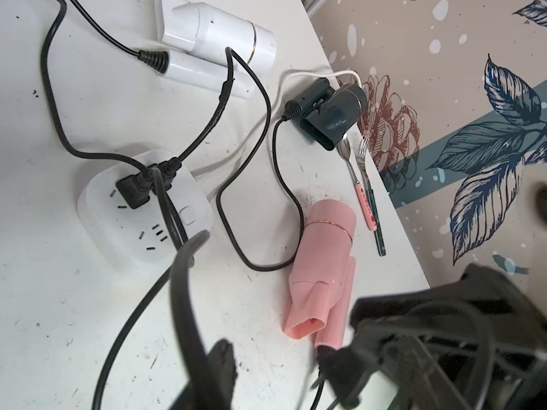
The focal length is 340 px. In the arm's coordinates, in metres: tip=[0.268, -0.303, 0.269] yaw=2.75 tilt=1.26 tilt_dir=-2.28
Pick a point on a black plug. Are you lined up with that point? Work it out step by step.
Black plug: at (347, 379)
Where the gripper would land if it went straight down: (71, 406)
Offset right in the image ~ 0.073 m
Offset up in the image ~ 0.004 m
Image right, in the arm's axes = (cos(yaw), sin(yaw)) = (cos(2.75), sin(2.75)) = (-0.924, 0.382)
Image up, in the arm's axes = (-sin(yaw), cos(yaw)) = (-0.382, -0.924)
Move = offset right * image right + offset up * image up = 0.073 * (-0.924, 0.382) + 0.004 * (-0.382, -0.924) = (-0.069, 0.024) m
New position = tip + move = (0.268, -0.303) + (-0.069, 0.024) = (0.199, -0.279) m
Length of the move = sqrt((-0.069)**2 + 0.024**2) = 0.073 m
Lined up (within 0.02 m)? 0.073 >= 0.02, so no
